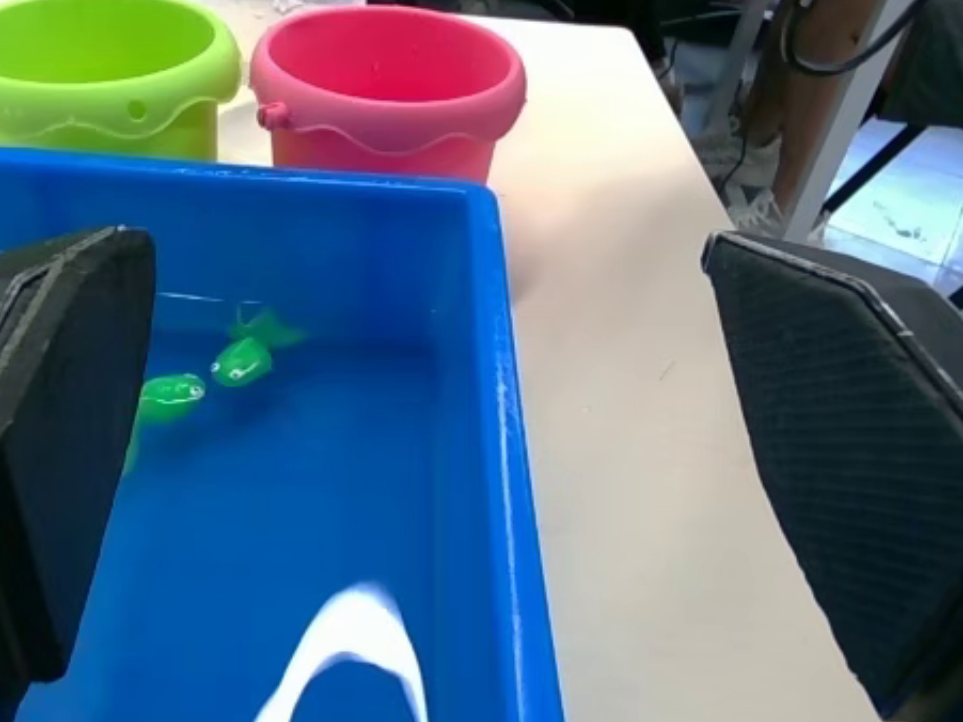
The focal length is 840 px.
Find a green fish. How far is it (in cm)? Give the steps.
Position in the image: (246, 359)
Edges: (213, 377), (268, 349)
Size in the image = √((268 − 213)² + (377 − 349)²) = 62 px
Physical size ≈ 2.1 cm
Distance from the camera = focal length × physical size ÷ size in the image = 840 × 2.1 ÷ 62 = 28.5 cm
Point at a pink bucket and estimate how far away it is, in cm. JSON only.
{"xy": [398, 82], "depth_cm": 40.4}
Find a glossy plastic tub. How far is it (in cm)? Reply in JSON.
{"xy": [370, 462], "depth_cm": 26.8}
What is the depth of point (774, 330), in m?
0.084
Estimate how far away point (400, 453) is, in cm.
27.1
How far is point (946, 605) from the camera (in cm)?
6.2
